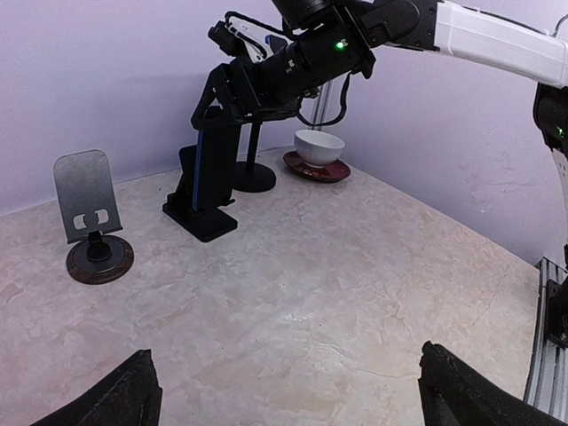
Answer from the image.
> Pick the nearer of the point at (446, 279) and the point at (261, 411).
It looks like the point at (261, 411) is nearer.
> Depth check: is the point at (64, 83) in front of the point at (204, 94) from the camera's point of view?
no
> Can you tell if the point at (150, 127) is closer to the camera than the point at (440, 129)?
yes
> what is distance of the point at (215, 391) to the camera
Give it in mm. No need to be exact.
It's about 248 mm away.
> What distance is there between the point at (204, 94) and the point at (261, 411) in mm? No need to be exact.
About 332 mm.
> Now find how far the point at (64, 83) is from the point at (215, 391). Give it in mm. No need to be exact.
Estimated: 495 mm.
> How far is the point at (446, 279) from the point at (440, 129) in mm? No need to be exact.
Somewhere around 409 mm.
